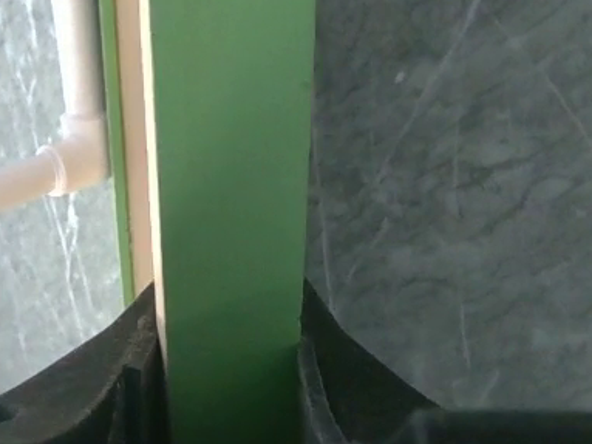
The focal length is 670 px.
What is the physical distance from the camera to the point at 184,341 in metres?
0.10

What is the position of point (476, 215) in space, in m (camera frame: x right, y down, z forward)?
(0.074, -0.003, 0.279)

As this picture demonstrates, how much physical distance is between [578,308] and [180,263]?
8.34 inches

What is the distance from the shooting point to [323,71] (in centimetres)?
30.8

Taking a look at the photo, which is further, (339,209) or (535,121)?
(339,209)

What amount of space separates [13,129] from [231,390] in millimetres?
501

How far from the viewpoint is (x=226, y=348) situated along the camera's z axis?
100 millimetres

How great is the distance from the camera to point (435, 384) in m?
0.32

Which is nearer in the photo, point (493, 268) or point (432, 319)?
point (493, 268)

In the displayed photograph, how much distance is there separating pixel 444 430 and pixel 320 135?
0.29 metres

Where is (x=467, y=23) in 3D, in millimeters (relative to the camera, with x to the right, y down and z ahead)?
(65, -75, 255)

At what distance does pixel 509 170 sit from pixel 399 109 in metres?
0.05

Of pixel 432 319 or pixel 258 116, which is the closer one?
pixel 258 116

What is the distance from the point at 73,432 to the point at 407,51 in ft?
0.79

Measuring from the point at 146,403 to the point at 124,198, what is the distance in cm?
35.7

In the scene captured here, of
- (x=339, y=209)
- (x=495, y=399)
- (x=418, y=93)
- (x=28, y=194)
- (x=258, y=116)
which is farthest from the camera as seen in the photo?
(x=28, y=194)

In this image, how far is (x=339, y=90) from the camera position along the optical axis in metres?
0.30

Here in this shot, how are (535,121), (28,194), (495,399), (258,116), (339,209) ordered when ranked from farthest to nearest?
(28,194) > (339,209) > (495,399) > (535,121) > (258,116)

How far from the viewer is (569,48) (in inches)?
9.20

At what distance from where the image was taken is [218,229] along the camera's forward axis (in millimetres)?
92

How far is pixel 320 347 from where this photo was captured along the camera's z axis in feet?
0.32

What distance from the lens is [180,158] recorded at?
8.6 cm

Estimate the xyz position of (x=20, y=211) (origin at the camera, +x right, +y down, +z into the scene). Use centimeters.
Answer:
(-24.3, -0.9, 57.8)
